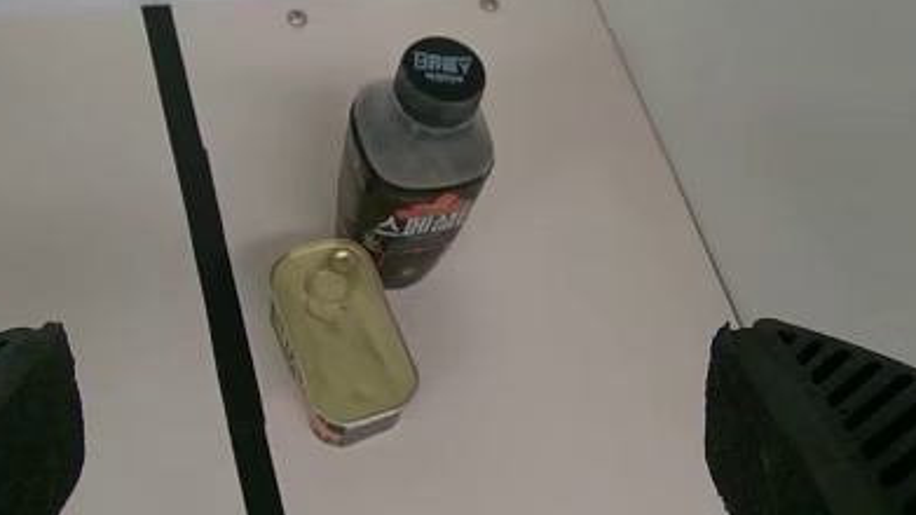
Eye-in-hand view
**What's the range from the camera to the tin near <343, 342>? Answer in metres. Number only.**
0.475

**Hey, how wide's the tin near <343, 342>? Answer in metres. Number only.**
0.059

**What does the tin near <343, 342> measure lengthwise? Answer in metres. Number only.**
0.107

